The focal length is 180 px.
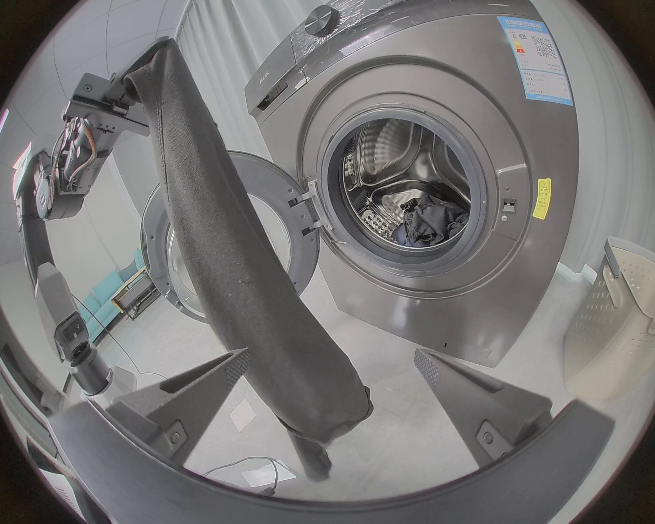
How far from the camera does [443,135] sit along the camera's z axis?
0.578 feet

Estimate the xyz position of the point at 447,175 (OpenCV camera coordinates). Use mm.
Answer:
(336, -244, 408)

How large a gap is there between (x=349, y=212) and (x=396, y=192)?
0.796ft

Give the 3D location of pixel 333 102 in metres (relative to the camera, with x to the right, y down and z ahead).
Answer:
(0.010, -0.274, 0.240)

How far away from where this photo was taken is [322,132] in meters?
0.296

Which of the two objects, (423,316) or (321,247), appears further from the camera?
(321,247)

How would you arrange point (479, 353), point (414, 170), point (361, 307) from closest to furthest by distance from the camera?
1. point (479, 353)
2. point (414, 170)
3. point (361, 307)

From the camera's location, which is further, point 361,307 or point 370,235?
point 361,307

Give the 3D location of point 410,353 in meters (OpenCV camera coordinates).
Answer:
(0.266, 0.292, 0.494)

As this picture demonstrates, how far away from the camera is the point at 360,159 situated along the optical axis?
0.582 m

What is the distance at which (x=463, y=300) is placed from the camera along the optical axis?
11.76 inches

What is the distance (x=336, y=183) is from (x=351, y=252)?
0.180 m

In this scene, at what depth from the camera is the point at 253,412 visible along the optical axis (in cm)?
46.7

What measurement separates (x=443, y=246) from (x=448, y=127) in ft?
0.780

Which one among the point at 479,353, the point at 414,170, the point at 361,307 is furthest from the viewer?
the point at 361,307

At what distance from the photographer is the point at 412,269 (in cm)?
36.0

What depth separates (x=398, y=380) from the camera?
438 millimetres

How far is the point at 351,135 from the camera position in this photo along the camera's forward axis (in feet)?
0.891

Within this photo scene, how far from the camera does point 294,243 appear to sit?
0.428 meters

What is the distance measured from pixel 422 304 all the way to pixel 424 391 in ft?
0.860

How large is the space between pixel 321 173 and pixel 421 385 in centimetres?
60.8

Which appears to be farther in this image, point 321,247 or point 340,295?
point 340,295

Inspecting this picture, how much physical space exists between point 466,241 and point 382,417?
47.7cm
